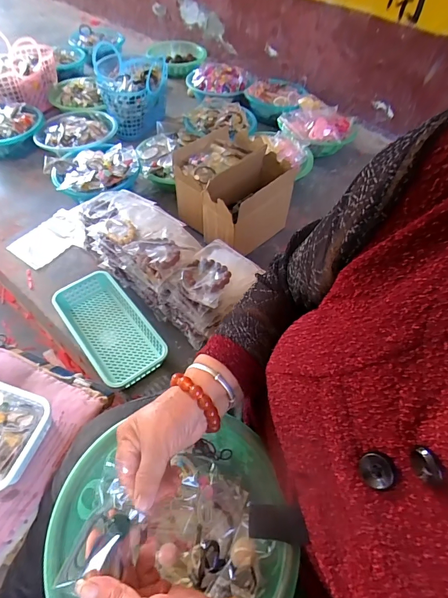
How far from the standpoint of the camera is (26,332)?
0.964 m

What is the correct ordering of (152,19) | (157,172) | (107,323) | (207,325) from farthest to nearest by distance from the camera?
(152,19) > (157,172) > (107,323) > (207,325)

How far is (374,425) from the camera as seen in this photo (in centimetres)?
23.8

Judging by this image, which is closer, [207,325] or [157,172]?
[207,325]

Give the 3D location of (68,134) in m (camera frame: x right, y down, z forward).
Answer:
(-0.467, -0.491, 1.060)

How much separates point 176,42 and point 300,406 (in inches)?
68.86

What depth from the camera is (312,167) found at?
103.8cm

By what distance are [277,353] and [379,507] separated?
14.7cm

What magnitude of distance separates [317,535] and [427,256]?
8.39 inches

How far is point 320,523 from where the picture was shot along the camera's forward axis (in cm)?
26.1

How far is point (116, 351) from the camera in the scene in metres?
0.727

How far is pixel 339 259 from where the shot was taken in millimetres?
284

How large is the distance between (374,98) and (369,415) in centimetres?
128.7

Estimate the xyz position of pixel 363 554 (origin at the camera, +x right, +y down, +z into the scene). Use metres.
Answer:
(0.090, 0.166, 0.229)

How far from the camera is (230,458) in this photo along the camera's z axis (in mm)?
427

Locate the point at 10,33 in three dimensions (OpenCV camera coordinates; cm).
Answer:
(-127.4, -158.6, 211.3)

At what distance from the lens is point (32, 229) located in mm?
912

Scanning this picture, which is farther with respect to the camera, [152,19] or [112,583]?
[152,19]

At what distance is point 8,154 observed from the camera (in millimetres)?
1100

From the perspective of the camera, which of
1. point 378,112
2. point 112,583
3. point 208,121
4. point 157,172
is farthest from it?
point 378,112

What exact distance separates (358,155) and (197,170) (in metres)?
0.612

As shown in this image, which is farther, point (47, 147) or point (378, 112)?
point (378, 112)

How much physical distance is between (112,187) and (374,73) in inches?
36.13
